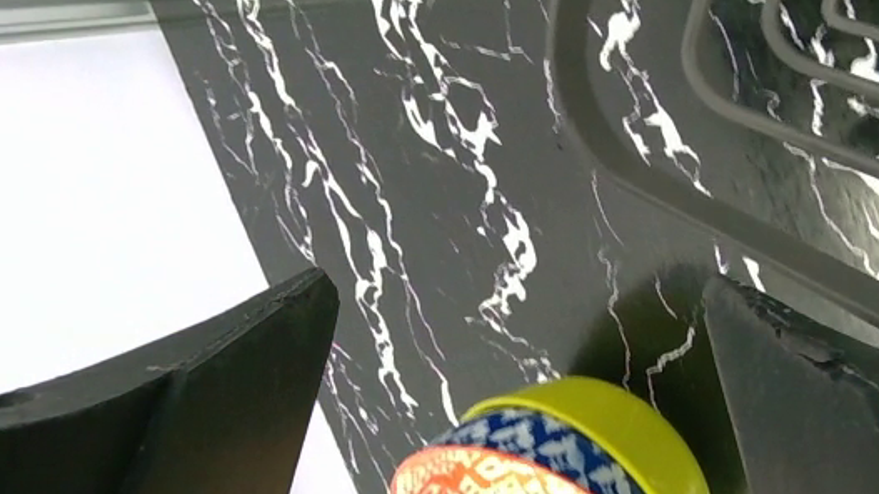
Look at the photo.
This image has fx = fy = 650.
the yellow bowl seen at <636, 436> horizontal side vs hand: right
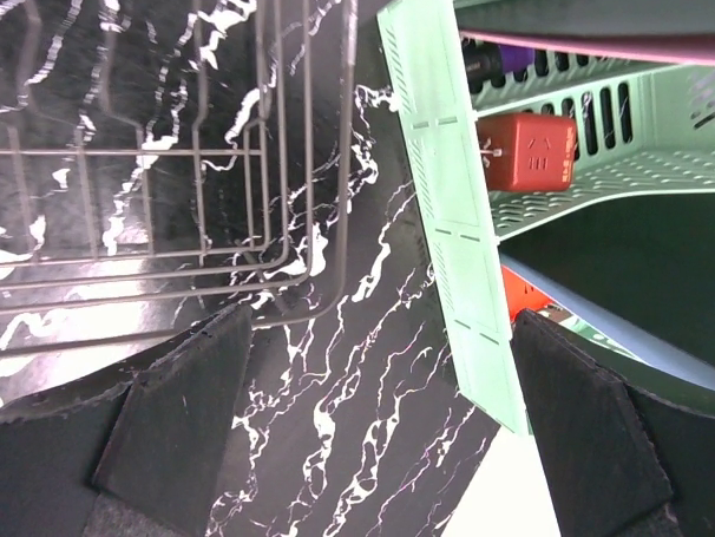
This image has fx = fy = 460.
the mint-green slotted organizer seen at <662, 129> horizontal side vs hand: right
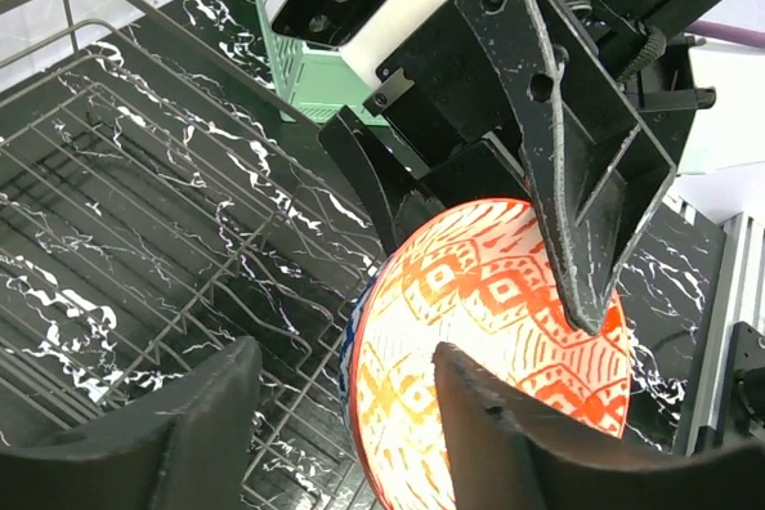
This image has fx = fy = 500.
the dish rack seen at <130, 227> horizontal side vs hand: left
